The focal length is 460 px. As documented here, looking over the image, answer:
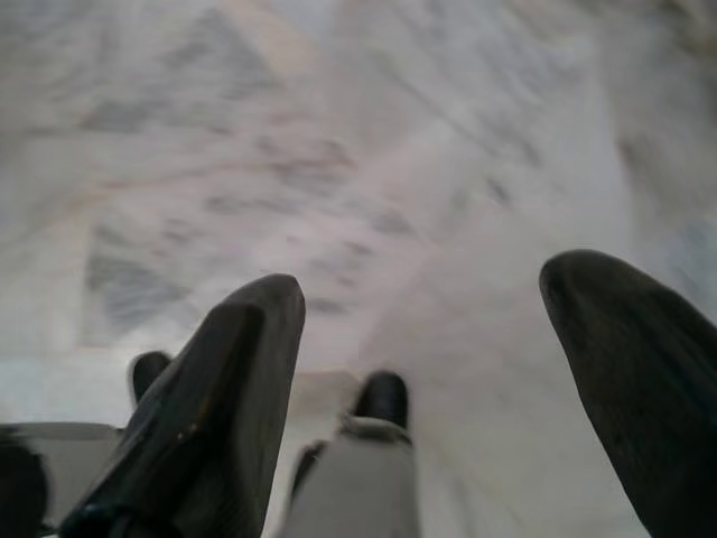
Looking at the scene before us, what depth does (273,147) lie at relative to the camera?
685 mm

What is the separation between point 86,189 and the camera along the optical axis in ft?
2.537

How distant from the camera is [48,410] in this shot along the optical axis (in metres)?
0.646

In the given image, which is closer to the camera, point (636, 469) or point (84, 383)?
point (636, 469)

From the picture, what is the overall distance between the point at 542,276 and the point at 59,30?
1.027 metres

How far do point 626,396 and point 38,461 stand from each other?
0.308 m

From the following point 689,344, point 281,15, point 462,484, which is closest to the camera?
point 689,344

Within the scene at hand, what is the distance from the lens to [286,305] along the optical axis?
8.5cm

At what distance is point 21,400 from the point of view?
2.141ft

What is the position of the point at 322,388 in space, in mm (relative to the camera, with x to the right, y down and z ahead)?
(-52, 171, 628)

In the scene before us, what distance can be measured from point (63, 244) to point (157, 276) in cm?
20.9

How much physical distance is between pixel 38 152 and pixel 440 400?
0.826 meters

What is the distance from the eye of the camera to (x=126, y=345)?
0.646 meters

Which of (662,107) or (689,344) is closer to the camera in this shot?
(689,344)

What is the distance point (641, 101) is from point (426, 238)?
19.70 inches

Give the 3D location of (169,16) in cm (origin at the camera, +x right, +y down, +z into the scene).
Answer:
(-34.1, -45.3, 79.0)

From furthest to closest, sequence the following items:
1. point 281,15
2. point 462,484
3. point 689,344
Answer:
point 281,15, point 462,484, point 689,344

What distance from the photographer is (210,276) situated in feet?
2.136

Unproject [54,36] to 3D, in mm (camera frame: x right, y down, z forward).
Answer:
(-564, -428, 812)

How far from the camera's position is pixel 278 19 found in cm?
75.2

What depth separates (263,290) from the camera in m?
0.084

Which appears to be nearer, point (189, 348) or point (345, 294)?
point (189, 348)

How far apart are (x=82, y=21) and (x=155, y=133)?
27.0 centimetres
